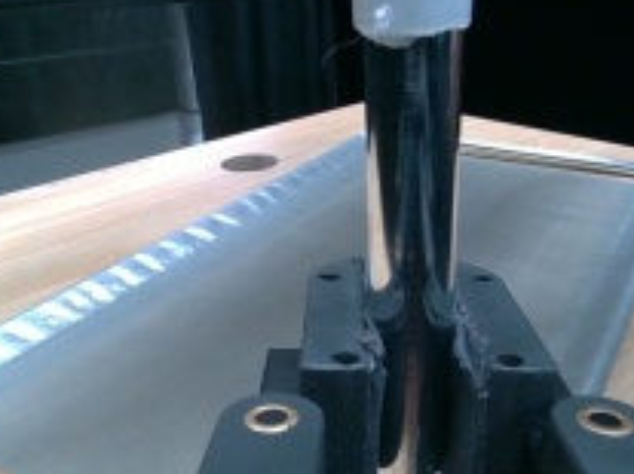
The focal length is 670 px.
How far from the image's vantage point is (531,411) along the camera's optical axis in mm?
76

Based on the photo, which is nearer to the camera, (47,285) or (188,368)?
(188,368)

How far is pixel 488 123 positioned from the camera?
678 millimetres

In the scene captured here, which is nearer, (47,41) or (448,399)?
(448,399)

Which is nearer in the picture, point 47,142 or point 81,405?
point 81,405

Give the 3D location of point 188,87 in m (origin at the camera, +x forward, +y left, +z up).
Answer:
(1.863, 0.351, 0.408)

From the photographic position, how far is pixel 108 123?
1.88 metres

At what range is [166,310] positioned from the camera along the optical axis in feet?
1.16

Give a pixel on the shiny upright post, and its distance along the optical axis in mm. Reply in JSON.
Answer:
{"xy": [415, 142], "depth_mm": 82}

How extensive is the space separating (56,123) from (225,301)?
1.64 m

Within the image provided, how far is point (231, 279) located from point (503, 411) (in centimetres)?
31.6

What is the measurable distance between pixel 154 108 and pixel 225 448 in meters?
1.93

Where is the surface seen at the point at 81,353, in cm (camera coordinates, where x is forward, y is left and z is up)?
(31.9, 11.3, -5.6)

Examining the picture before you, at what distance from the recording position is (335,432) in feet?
0.26

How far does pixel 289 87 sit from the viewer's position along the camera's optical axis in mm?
2493

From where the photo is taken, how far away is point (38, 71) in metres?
1.77

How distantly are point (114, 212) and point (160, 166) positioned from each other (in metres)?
0.10

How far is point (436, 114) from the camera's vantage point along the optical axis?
8.2 centimetres
